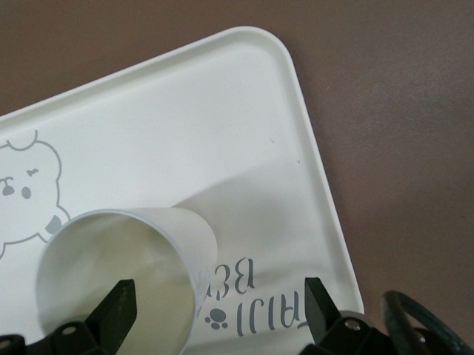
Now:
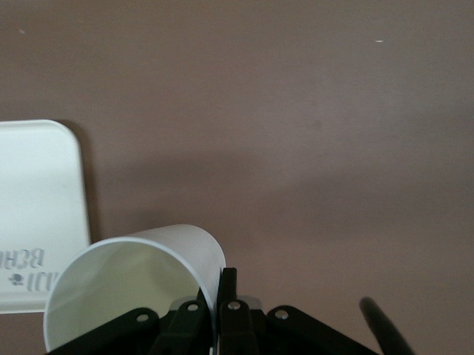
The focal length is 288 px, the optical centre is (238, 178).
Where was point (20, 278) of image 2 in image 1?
[224, 316]
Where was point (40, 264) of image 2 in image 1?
[251, 285]
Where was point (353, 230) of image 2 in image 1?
out of view
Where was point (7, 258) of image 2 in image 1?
[198, 285]
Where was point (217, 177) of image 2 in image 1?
out of view
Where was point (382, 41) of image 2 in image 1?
out of view
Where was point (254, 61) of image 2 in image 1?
out of view
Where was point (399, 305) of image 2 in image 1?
out of view
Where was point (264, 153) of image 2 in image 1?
out of view
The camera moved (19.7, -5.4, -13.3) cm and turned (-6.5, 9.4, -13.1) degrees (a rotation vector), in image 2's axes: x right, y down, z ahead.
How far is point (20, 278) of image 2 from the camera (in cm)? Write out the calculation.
Match in image 1: (224, 316)
Lens distortion: small
With the camera's turn undone = (224, 316) rotated by (6.5, -9.4, 13.1) degrees = (151, 269)
Parallax in x = 151 − 20 = 131 px
Pixels from centre = 151 − 238 = -87 px
Depth = (focal length × move right − pixels from centre × move ahead) ÷ parallax = (288 × 19.7 − (-87) × (-13.3)) ÷ 131 = (5673.6 − 1157.1) ÷ 131 = 4516.5 ÷ 131 = 34.5 cm
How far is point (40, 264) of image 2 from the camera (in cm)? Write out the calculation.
Match in image 1: (251, 285)
Lens distortion: small
With the camera's turn undone = (251, 285) rotated by (6.5, -9.4, 13.1) degrees = (184, 245)
Parallax in x = 184 − 40 = 144 px
Pixels from centre = 184 − 238 = -54 px
Depth = (focal length × move right − pixels from centre × move ahead) ÷ parallax = (288 × 19.7 − (-54) × (-13.3)) ÷ 144 = (5673.6 − 718.2) ÷ 144 = 4955.4 ÷ 144 = 34.4 cm
